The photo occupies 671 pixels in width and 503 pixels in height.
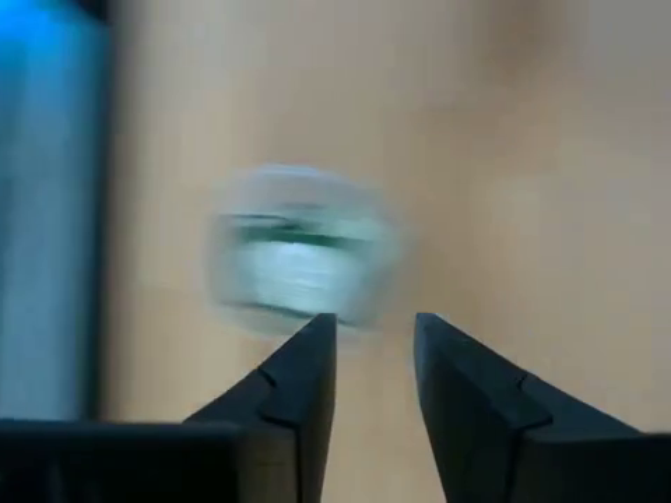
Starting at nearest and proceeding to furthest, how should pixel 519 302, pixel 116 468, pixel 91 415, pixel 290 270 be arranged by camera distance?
1. pixel 116 468
2. pixel 290 270
3. pixel 519 302
4. pixel 91 415

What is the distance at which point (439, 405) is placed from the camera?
8.5cm

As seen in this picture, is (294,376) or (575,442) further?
(294,376)

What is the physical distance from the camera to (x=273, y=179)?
276 millimetres

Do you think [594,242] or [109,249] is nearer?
[594,242]

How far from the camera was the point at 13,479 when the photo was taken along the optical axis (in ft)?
0.115

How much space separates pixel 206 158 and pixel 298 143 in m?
0.064

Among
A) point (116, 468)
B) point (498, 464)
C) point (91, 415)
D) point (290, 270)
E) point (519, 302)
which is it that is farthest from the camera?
point (91, 415)

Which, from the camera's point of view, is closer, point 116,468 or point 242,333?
point 116,468

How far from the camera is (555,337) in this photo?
22.2cm

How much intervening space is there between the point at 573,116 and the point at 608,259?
0.248ft

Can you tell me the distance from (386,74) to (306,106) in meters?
0.051

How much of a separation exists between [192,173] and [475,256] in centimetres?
18.3

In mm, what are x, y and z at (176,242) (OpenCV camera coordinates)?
(-102, -6, 287)

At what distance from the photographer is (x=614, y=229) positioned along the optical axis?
0.733 ft

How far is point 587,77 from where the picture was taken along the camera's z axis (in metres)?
0.239

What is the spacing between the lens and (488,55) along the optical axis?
0.835 feet

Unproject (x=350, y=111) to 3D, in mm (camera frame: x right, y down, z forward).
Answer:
(8, -84, 271)

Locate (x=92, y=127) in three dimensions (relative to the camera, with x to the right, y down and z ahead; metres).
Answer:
(-0.166, -0.084, 0.301)

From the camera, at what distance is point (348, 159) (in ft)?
0.871

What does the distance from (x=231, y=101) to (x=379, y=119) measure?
0.329ft

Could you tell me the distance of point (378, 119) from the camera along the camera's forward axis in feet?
0.870

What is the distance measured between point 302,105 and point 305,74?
21 mm
